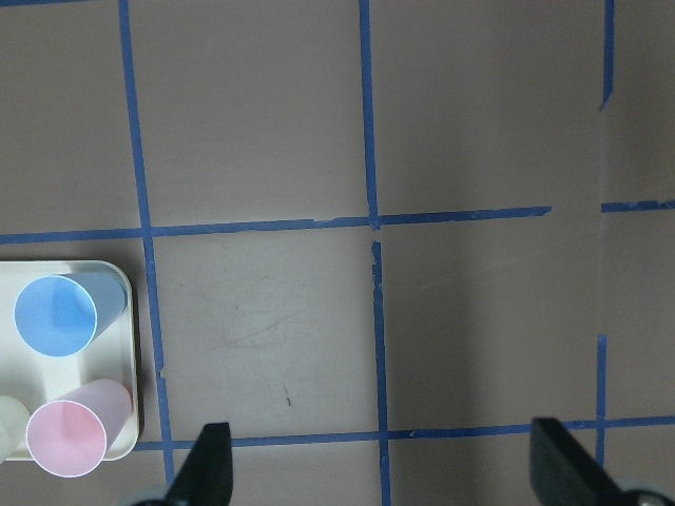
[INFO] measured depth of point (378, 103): 49.8 centimetres
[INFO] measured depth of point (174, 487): 11.2 centimetres
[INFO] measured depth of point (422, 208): 51.2 centimetres
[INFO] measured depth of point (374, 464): 54.9 centimetres
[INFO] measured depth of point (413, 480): 55.1 centimetres
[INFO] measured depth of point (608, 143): 50.3 centimetres
